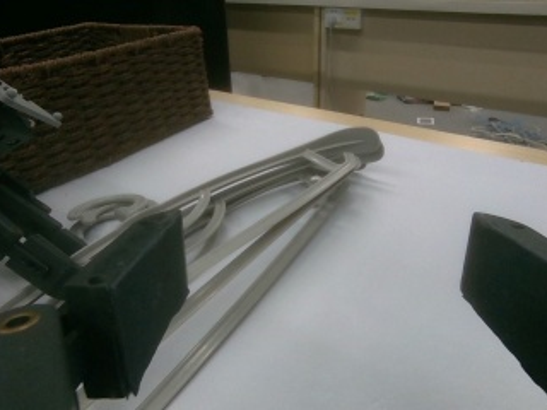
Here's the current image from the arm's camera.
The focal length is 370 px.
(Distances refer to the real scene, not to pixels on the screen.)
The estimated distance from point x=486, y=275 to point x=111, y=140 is 437 mm.
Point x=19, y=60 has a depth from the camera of 559 mm.
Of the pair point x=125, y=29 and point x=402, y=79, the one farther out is point x=402, y=79.
